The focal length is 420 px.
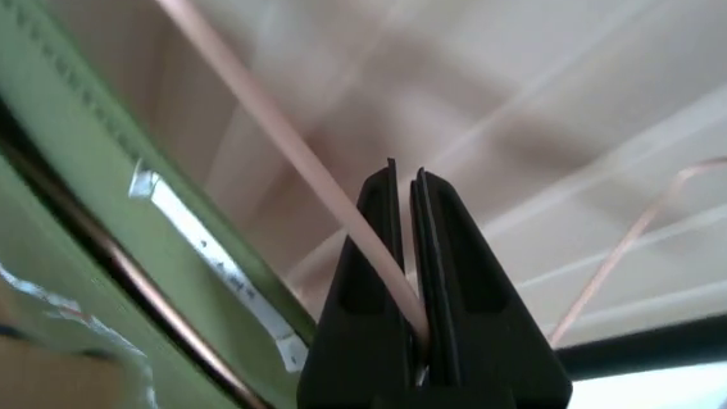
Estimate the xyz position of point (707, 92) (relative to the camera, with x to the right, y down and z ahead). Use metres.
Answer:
(0.314, -0.102, 0.363)

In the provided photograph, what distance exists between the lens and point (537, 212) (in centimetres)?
57.5

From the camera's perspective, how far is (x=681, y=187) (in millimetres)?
485

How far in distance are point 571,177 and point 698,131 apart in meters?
0.132

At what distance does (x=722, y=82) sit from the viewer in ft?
1.151

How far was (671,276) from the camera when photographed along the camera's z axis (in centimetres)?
67.5

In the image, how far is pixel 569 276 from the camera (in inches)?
29.07

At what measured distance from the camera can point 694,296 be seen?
2.303 ft

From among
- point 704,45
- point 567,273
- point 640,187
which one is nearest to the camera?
point 704,45

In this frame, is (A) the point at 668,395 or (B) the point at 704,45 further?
(A) the point at 668,395

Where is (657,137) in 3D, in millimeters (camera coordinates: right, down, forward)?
(310, -70, 422)

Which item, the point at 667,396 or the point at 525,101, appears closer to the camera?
the point at 525,101

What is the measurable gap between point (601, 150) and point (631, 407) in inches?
28.00

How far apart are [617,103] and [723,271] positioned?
463 millimetres

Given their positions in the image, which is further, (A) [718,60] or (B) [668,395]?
(B) [668,395]

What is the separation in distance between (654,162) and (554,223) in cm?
17.0

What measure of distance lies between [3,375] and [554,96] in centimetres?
100.8

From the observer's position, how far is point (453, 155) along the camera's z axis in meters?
0.481

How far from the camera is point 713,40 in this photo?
31.9 cm

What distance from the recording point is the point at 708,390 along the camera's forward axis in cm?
75.5

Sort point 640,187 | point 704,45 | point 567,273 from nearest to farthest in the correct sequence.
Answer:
1. point 704,45
2. point 640,187
3. point 567,273

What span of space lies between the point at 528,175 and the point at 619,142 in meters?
0.103

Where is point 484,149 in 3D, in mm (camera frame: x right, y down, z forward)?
(137, -62, 463)
